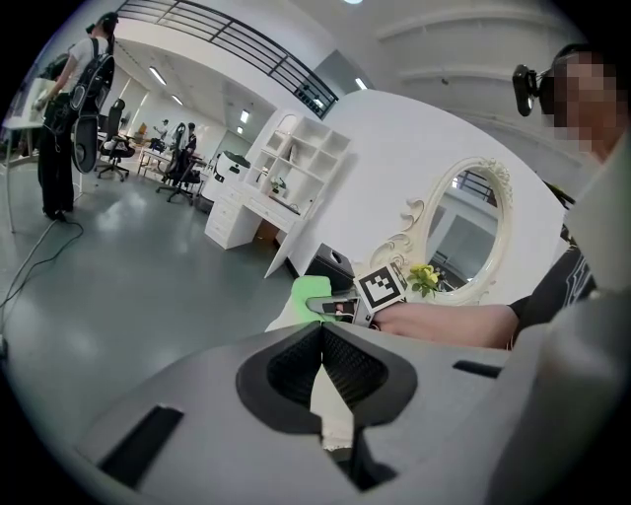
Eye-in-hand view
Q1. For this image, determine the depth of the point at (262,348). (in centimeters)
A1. 6.4 centimeters

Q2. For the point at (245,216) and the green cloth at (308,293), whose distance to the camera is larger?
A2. The point at (245,216)

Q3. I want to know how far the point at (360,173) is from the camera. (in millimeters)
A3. 1659 millimeters

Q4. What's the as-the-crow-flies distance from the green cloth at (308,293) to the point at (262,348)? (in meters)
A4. 0.266 meters

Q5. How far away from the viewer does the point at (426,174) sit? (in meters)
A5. 1.182 meters

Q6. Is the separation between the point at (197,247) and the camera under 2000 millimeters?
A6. Yes

